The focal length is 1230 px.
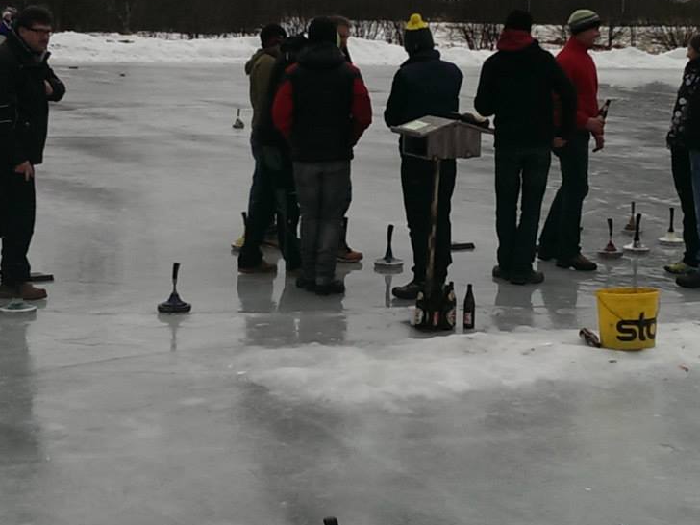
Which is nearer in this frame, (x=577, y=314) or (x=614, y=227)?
(x=577, y=314)

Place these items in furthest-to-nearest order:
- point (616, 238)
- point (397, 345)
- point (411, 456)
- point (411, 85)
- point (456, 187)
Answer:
point (456, 187) → point (616, 238) → point (411, 85) → point (397, 345) → point (411, 456)

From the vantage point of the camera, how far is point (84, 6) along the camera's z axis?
52.1 metres

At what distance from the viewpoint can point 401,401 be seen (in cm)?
653

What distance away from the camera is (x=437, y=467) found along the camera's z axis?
5.65 metres

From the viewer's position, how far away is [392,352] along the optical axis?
742 centimetres

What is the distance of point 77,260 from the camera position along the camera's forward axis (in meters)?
10.0

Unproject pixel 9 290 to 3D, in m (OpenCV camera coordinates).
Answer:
(-2.34, 0.19, 8.57)

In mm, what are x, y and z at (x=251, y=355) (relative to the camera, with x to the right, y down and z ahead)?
(-583, 545, 7393)

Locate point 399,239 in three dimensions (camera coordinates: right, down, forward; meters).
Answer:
(0.45, -0.21, 11.07)

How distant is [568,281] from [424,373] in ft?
9.93

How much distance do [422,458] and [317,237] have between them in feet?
11.2

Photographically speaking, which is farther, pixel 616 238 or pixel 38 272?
pixel 616 238

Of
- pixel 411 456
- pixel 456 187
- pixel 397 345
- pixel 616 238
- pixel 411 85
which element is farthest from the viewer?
pixel 456 187

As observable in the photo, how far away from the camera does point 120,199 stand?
12.9 metres

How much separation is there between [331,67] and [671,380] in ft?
10.6

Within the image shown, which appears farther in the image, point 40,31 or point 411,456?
point 40,31

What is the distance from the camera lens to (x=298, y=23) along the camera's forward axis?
2185 inches

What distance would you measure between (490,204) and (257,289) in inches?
182

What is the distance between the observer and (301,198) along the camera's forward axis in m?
8.96

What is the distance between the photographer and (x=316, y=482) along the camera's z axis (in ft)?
17.9

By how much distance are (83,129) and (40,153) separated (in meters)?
10.8

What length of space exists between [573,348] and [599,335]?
235 millimetres
